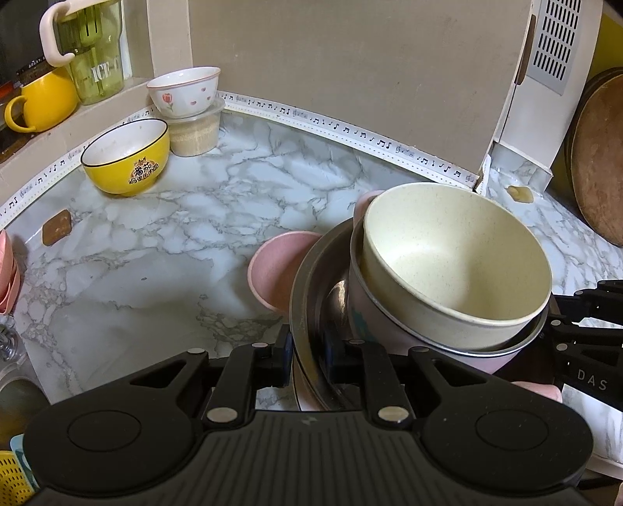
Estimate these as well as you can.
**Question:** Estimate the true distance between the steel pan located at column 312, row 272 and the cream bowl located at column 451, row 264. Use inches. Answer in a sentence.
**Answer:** The cream bowl located at column 451, row 264 lies at a distance from the steel pan located at column 312, row 272 of about 4.2 inches.

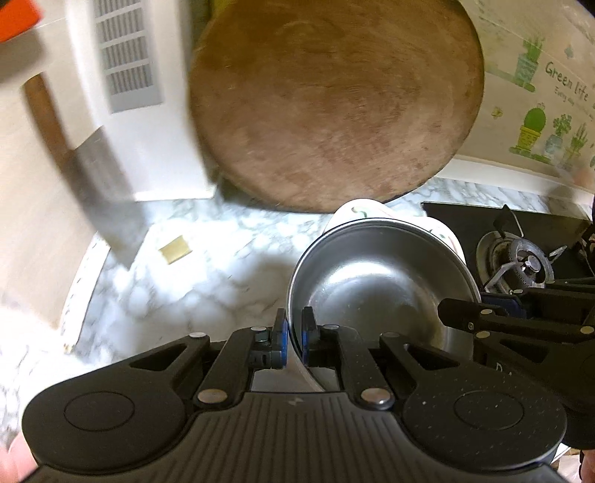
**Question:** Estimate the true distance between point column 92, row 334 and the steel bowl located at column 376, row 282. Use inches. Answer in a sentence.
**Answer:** The steel bowl located at column 376, row 282 lies at a distance from point column 92, row 334 of about 13.6 inches.

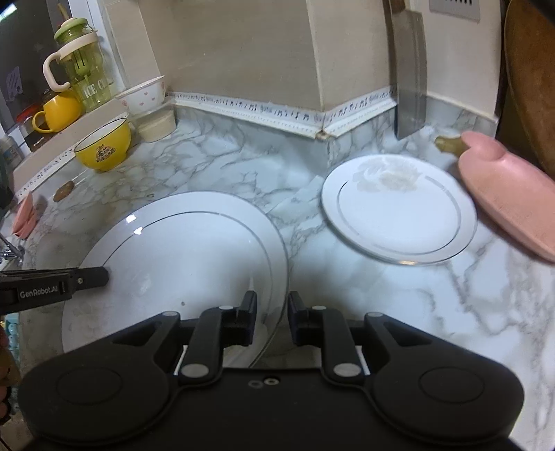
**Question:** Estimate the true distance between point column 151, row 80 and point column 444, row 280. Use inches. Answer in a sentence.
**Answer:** Point column 444, row 280 lies at a distance from point column 151, row 80 of about 25.4 inches.

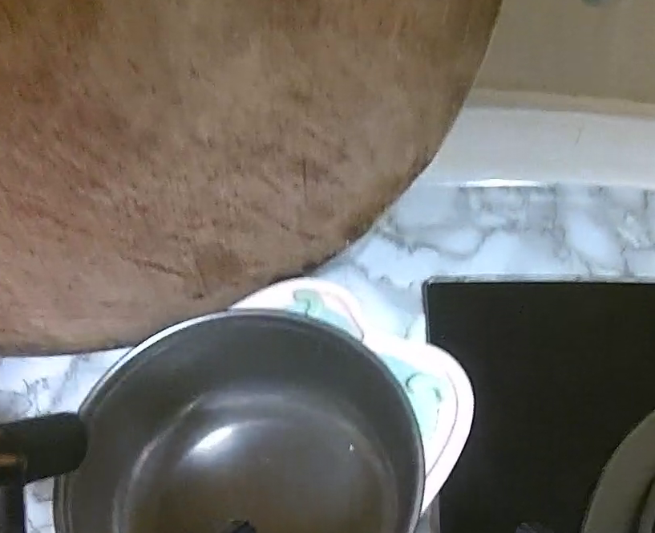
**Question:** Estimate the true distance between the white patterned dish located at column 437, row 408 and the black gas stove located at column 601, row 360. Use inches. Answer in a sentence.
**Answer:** The black gas stove located at column 601, row 360 lies at a distance from the white patterned dish located at column 437, row 408 of about 5.5 inches.

